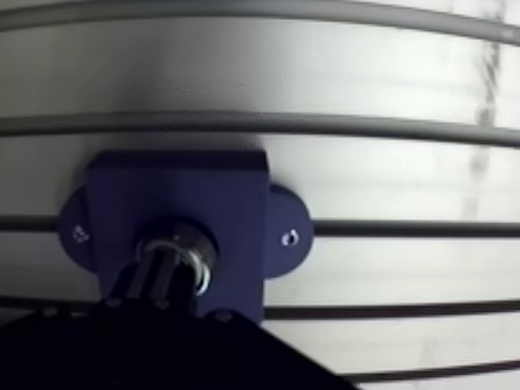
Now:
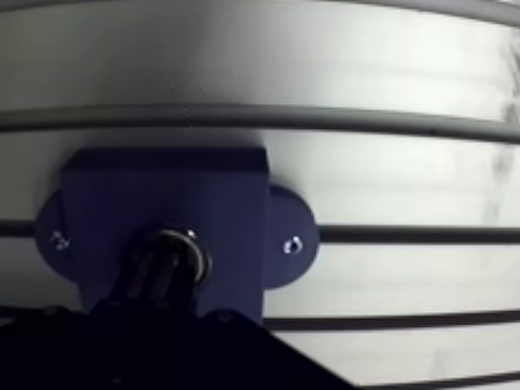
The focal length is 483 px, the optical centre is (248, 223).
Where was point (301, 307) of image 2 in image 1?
[297, 296]
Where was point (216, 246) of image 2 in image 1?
[221, 239]
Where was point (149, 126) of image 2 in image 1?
[163, 130]
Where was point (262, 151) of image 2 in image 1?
[263, 153]
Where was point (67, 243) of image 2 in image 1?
[86, 237]
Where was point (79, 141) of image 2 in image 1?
[100, 144]
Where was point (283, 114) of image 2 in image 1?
[281, 121]
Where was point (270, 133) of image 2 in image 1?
[269, 137]
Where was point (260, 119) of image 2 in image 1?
[260, 125]
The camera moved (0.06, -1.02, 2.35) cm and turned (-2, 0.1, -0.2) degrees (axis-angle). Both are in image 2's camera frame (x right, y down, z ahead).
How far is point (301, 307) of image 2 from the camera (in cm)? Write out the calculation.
Match in image 1: (297, 296)
Lens distortion: small
Without the rotation = (297, 296) rotated by (2, -0.1, 0.2) degrees = (296, 279)
Disparity in y = 279 − 307 = -28 px
Pixels from centre = 279 − 223 = 56 px
Depth = (focal length × move down − pixels from centre × move ahead) ÷ disparity = (483 × (-1.02) − 56 × 2.35) ÷ (-28) = (-492.66 − 131.6) ÷ (-28) = -624.26 ÷ (-28) = 22.3 cm
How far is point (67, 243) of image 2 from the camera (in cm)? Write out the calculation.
Match in image 1: (86, 237)
Lens distortion: too large to triangulate
Depth by eye ≈ 19.2 cm
